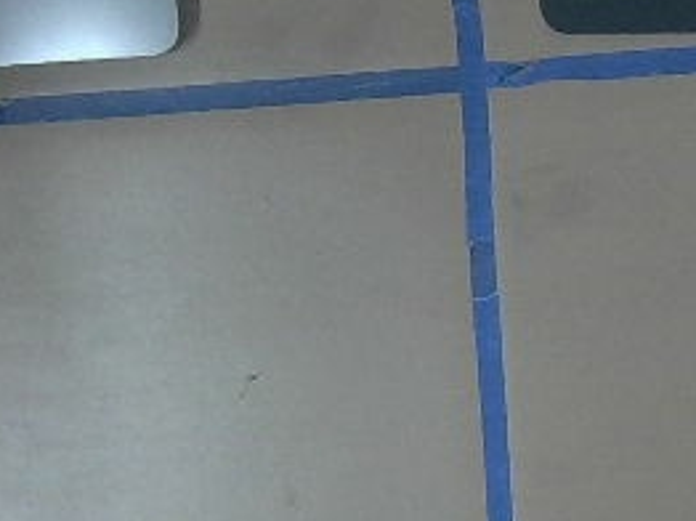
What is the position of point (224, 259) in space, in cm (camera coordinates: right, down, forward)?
(-4.8, 0.0, 48.4)

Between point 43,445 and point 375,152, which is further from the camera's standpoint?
point 43,445

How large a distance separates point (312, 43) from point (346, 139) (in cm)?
3.8

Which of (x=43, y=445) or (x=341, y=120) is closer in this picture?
(x=341, y=120)

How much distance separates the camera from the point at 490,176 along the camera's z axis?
468 mm

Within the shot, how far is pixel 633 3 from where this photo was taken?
1.481 ft

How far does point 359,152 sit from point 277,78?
0.137 ft

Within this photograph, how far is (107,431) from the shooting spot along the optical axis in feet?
1.641

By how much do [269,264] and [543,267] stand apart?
0.349ft

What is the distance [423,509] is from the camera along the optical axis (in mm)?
491

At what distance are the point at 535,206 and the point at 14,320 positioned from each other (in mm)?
209

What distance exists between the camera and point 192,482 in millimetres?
500

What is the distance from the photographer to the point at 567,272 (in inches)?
18.53

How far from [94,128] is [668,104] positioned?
0.219m

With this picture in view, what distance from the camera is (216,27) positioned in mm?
470

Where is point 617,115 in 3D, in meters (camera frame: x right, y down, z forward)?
(0.102, -0.055, 0.460)

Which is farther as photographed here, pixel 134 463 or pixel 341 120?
pixel 134 463

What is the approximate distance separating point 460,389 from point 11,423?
0.591ft

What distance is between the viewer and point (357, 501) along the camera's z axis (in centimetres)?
49.4

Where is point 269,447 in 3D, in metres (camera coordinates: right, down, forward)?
(-0.031, 0.075, 0.494)

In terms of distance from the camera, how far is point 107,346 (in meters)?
0.495
